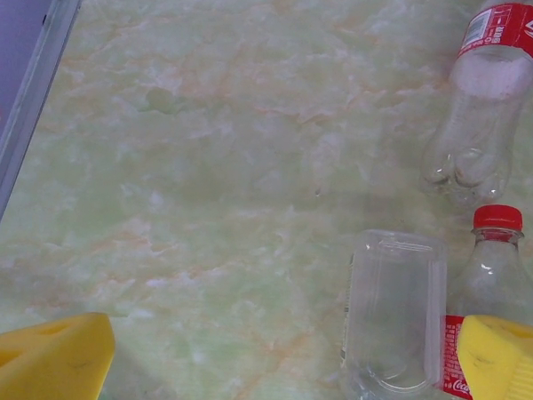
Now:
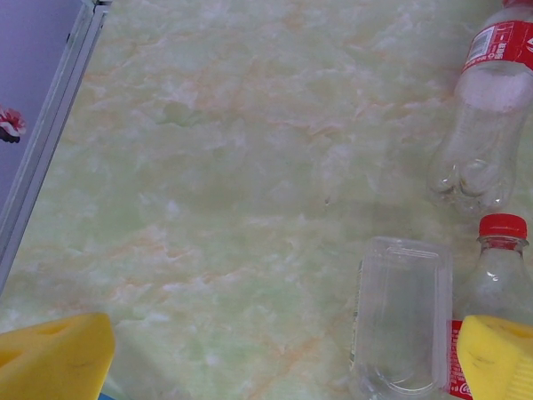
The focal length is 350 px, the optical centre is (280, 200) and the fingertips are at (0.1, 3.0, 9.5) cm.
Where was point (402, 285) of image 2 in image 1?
[395, 279]
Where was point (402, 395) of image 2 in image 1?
[395, 393]
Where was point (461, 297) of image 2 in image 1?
[455, 291]
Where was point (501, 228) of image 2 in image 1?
[496, 219]
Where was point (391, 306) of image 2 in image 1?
[383, 300]
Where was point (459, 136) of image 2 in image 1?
[454, 124]
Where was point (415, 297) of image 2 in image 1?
[407, 291]
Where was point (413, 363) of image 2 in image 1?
[405, 358]
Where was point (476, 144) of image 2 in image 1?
[472, 132]
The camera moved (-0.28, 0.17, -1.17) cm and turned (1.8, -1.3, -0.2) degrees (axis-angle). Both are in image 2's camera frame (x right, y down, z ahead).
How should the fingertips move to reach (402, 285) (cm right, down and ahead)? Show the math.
In image 1: (395, 279)
Lens distortion: small
Without the rotation = (395, 279) rotated by (-1.8, 1.3, 0.2) degrees = (404, 292)
Disparity in y = 292 − 285 = 7 px, too small to triangulate
Estimated depth ≈ 25.7 cm
Right of the camera = (x − centre x) × depth / focal length = (402 − 280) × 25.7 / 350 = 9.0 cm
Down from the camera = (y − centre y) × depth / focal length = (285 − 200) × 25.7 / 350 = 6.2 cm
Offset = (right, down, depth) − fingertips = (9.0, 6.2, 25.7) − (0.1, 3.0, 9.5) = (8.9, 3.2, 16.2) cm
If I closed now, would that point be between the fingertips? no
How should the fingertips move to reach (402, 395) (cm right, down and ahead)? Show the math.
In image 1: (395, 393)
Lens distortion: small
Without the rotation = (395, 393) rotated by (-1.8, 1.3, 0.2) degrees = (405, 410)
Disparity in y = 410 − 395 = 15 px
Pixels from centre = 410 − 200 = 210 px
Depth = (focal length × move down − pixels from centre × move ahead) / disparity = (350 × 0.17 − 210 × (-1.17)) / 15 = (59.5 − (-245.7)) / 15 = 305.2 / 15 = 20.3 cm
Right of the camera ≈ 7.2 cm
Down from the camera ≈ 11.4 cm
Offset = (right, down, depth) − fingertips = (7.2, 11.4, 20.3) − (0.1, 3.0, 9.5) = (7.1, 8.4, 10.8) cm
If I closed now, would that point be between the fingertips? no
